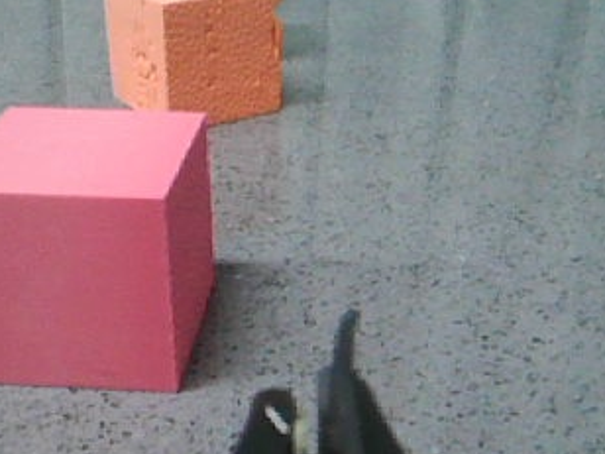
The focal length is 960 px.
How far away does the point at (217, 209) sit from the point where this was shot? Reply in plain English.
From the lens, the point at (217, 209) is about 36.8 centimetres away.
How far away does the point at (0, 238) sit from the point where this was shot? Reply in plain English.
From the lens, the point at (0, 238) is about 25.0 centimetres away.
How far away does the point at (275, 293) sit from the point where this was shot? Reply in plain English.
From the lens, the point at (275, 293) is about 31.4 centimetres away.
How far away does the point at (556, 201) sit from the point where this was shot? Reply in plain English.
From the lens, the point at (556, 201) is about 37.3 centimetres away.
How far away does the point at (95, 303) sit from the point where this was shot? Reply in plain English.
From the lens, the point at (95, 303) is about 25.6 centimetres away.
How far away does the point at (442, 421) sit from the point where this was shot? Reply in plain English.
From the lens, the point at (442, 421) is about 25.6 centimetres away.
